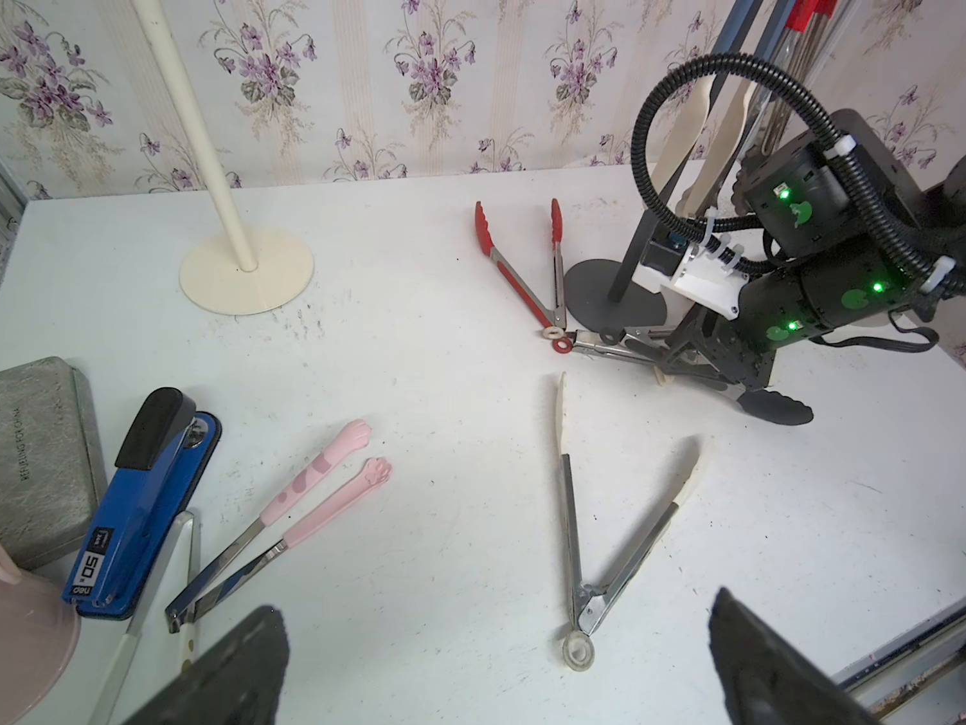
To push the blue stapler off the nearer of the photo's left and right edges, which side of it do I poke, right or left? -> Right.
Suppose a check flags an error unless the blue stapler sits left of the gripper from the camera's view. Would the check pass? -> Yes.
